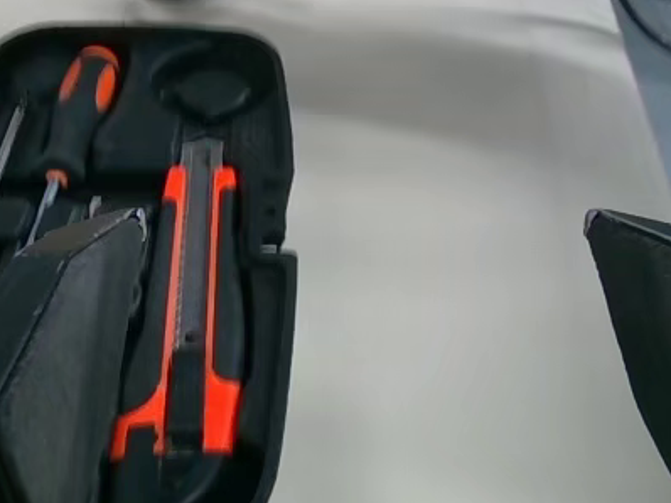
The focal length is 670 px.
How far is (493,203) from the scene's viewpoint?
276 millimetres

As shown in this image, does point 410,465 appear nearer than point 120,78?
Yes

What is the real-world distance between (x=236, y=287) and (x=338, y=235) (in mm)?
50

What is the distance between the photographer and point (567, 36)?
0.354 m

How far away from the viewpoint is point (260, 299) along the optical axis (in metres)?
0.225

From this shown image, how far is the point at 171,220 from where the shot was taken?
0.796 feet

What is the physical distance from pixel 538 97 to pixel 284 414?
20.7 centimetres

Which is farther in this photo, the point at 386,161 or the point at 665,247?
the point at 386,161

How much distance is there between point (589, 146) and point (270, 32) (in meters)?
0.166

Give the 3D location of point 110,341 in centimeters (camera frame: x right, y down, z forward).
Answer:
(-3.0, 1.2, 8.8)

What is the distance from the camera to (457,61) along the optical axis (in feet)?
1.094

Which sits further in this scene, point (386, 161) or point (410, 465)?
point (386, 161)

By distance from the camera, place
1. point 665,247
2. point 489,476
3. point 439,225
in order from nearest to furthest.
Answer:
point 665,247
point 489,476
point 439,225

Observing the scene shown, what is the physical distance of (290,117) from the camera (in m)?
0.301

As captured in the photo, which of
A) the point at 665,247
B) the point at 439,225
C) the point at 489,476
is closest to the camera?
the point at 665,247

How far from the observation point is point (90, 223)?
0.090 m

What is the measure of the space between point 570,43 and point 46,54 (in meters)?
0.268

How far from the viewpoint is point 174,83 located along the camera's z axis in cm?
30.7

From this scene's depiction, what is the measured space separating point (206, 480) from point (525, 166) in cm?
18.6

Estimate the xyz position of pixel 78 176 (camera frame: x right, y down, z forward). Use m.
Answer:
(-0.103, -0.030, 0.264)

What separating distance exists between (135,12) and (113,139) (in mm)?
119

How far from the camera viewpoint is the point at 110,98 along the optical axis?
0.960 ft

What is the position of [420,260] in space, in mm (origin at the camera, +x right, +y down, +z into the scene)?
(32, 3, 254)
